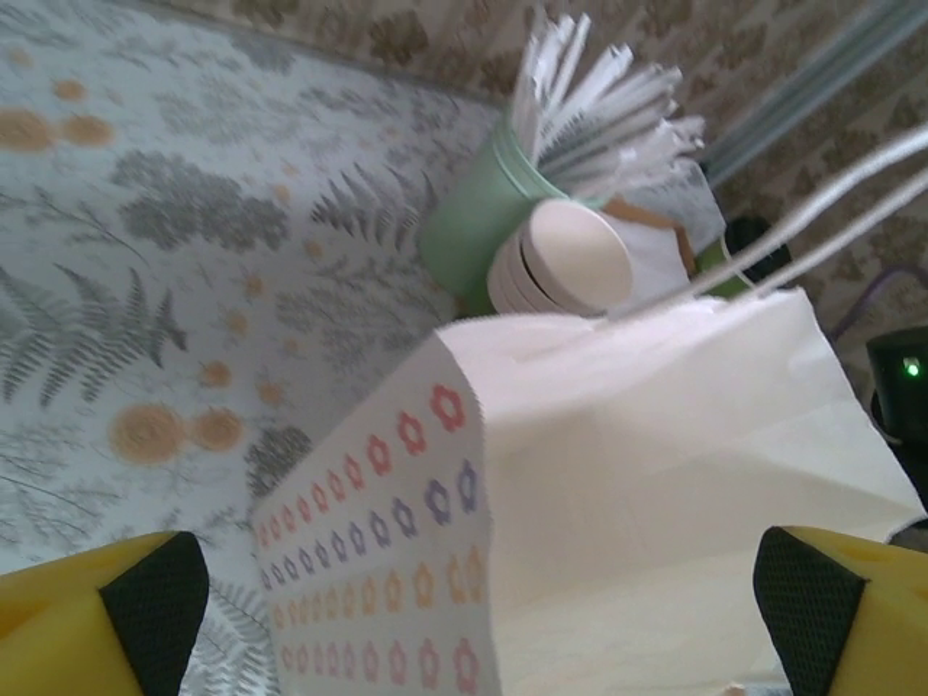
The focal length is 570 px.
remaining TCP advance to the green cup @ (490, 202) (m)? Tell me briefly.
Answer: Roughly 0.37 m.
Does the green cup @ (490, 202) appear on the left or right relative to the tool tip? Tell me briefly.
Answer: Right!
